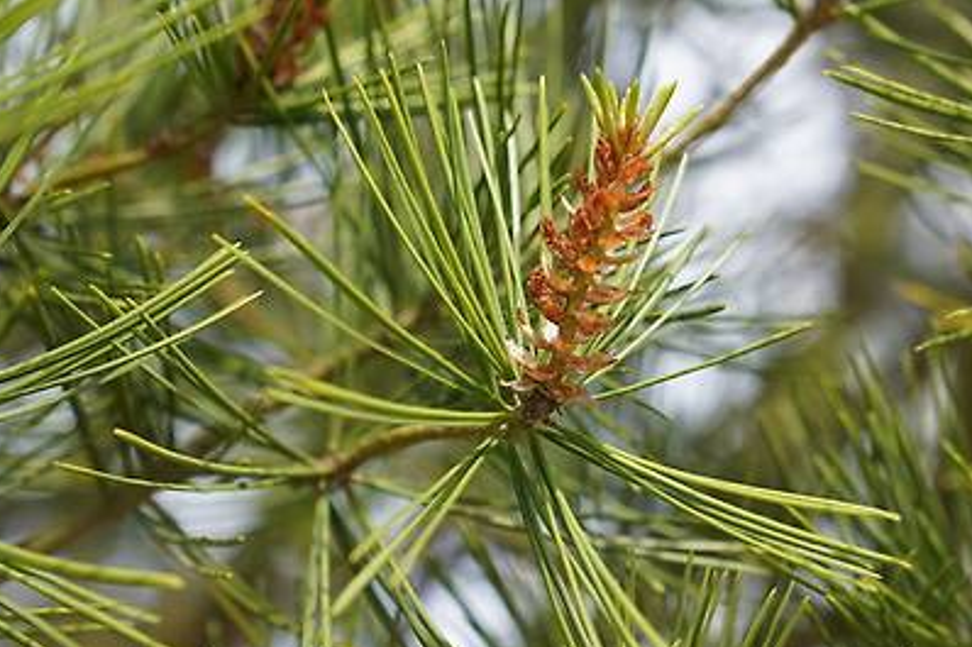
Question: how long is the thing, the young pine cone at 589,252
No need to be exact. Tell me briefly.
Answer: Looks like 46 mm.

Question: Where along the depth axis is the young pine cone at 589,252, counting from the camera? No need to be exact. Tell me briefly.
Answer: 390 mm, roughly.

